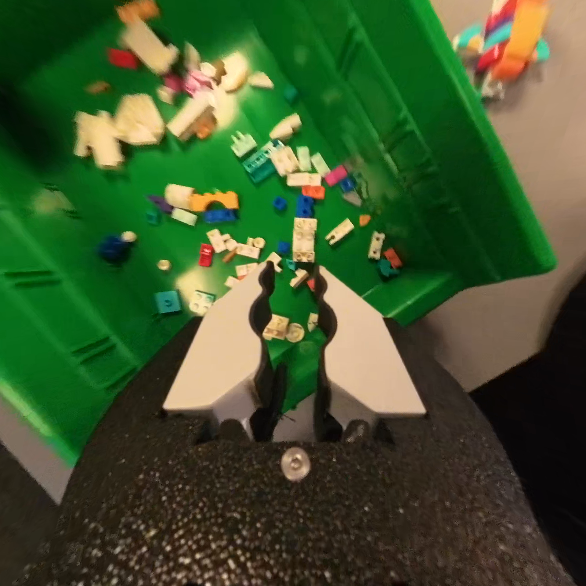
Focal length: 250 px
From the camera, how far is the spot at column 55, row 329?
4.7 inches
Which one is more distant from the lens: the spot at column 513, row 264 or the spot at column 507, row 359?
the spot at column 507, row 359
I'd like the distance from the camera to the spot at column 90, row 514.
1.8 inches
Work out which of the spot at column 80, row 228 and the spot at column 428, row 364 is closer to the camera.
the spot at column 428, row 364
